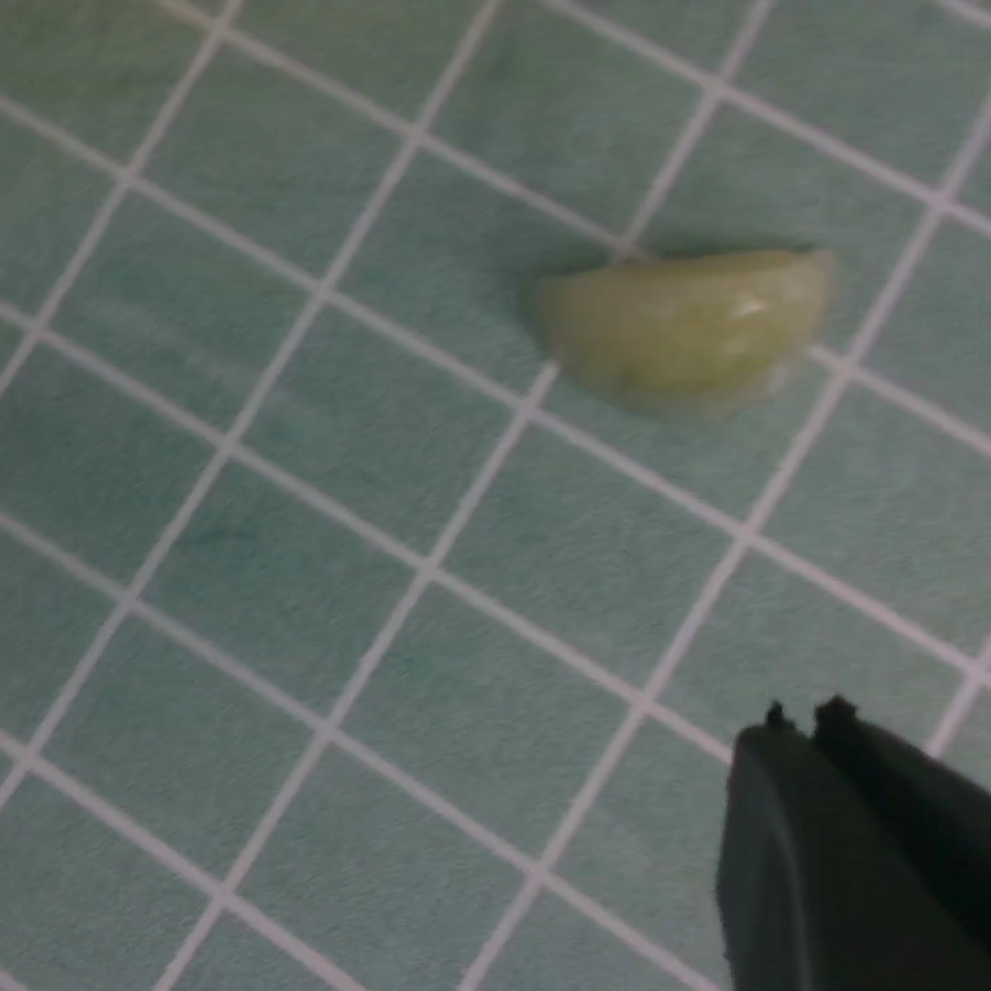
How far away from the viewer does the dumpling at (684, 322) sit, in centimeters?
23.3 centimeters or so.
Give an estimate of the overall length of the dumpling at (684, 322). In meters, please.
0.053 meters, roughly.
